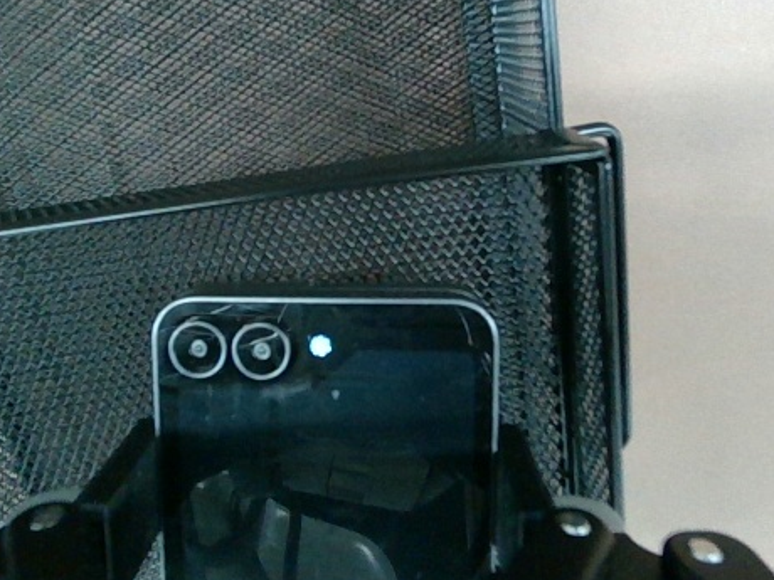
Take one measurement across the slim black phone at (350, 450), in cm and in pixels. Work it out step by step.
Real size ≈ 7.2 cm
Edges: (162, 450), (495, 450)
Size in the image = 495 - 162 = 333 px
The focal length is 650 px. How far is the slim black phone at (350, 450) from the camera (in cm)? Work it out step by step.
Depth = focal length · real size / size in the image = 650 · 7.2 / 333 = 14.1 cm
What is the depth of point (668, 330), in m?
0.312
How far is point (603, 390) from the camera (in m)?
0.162
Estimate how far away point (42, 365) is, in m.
0.300
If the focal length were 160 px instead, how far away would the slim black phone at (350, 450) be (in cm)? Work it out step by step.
Depth = focal length · real size / size in the image = 160 · 7.2 / 333 = 3.5 cm
